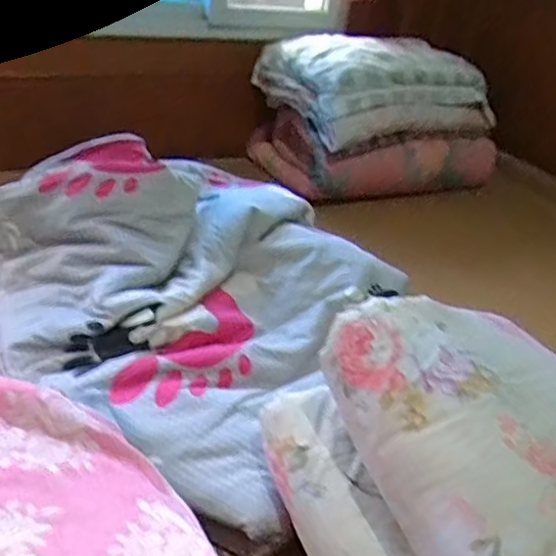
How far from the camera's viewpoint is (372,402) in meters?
0.61

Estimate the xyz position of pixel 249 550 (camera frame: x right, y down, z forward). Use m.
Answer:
(-0.037, 0.349, 0.755)

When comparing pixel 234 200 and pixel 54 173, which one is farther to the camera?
pixel 234 200

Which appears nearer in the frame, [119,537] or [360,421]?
[119,537]

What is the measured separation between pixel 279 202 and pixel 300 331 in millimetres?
346

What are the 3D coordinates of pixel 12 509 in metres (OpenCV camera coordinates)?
(-0.252, 0.220, 0.561)

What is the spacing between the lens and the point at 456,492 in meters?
0.54

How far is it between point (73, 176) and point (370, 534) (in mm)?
729

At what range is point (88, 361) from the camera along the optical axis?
882 millimetres

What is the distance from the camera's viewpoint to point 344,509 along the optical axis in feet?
2.13

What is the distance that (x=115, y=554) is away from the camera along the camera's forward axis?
1.786ft

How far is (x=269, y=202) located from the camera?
48.56 inches

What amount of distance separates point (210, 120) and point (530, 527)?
5.070 ft

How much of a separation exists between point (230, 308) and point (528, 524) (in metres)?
0.62

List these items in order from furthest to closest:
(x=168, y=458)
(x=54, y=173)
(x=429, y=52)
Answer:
(x=429, y=52)
(x=54, y=173)
(x=168, y=458)

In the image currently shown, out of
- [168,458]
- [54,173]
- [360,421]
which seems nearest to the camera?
[360,421]

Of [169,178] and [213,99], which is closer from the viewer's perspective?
[169,178]

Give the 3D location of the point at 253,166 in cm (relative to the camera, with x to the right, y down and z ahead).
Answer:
(-7.6, -33.9, 180.0)

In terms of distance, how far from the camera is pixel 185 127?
186.5cm

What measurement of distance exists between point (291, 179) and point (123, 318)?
0.91 m

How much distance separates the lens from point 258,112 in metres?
1.74

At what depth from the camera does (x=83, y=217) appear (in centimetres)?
96.7

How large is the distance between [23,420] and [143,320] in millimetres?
265
